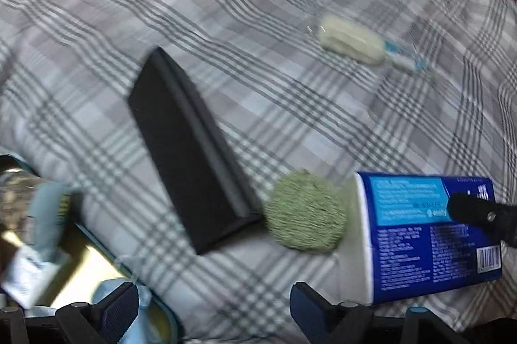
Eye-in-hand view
The width across the green fuzzy ball at pixel x=304, y=210 works out to 6.0 cm.
Of the plaid cloth at pixel x=43, y=63 and the blue Tempo tissue pack at pixel x=402, y=246, the more distant from the viewpoint is the plaid cloth.
Looking through the camera, the green fuzzy ball at pixel x=304, y=210 is about 21.9 cm away.
